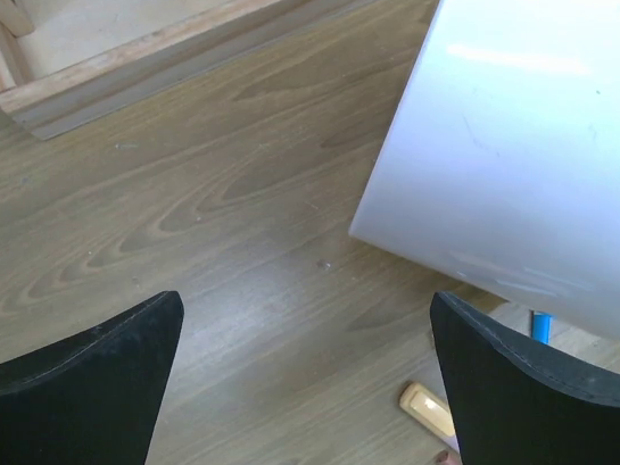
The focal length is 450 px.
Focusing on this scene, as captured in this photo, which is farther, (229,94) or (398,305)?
(229,94)

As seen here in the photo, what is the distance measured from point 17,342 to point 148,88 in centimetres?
22.9

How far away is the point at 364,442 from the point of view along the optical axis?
0.339m

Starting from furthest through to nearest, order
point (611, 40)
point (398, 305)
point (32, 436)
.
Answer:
1. point (398, 305)
2. point (611, 40)
3. point (32, 436)

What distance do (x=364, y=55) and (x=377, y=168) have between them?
259 millimetres

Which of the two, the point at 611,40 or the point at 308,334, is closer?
the point at 611,40

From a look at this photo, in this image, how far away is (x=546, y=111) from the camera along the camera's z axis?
15.4 centimetres

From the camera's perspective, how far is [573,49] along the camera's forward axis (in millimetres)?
146

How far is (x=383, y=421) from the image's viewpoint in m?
0.343

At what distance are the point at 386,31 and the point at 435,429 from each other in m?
0.348

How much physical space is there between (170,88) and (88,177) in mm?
104

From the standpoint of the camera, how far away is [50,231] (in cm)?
36.4

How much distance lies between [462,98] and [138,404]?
5.63 inches

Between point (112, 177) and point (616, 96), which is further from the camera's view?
point (112, 177)

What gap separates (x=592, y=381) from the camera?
7.3 cm

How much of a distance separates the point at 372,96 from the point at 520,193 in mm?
256

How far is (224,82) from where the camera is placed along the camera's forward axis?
398 mm

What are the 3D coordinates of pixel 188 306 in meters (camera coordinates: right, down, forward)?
(-0.097, 0.059, 0.356)

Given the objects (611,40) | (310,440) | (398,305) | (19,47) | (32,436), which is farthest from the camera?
(19,47)

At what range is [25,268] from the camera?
35.8 cm

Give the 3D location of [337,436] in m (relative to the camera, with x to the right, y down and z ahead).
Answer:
(0.021, 0.158, 0.339)

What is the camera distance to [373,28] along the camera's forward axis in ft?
1.363

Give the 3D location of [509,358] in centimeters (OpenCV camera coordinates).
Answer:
(4.0, 2.5, 8.7)
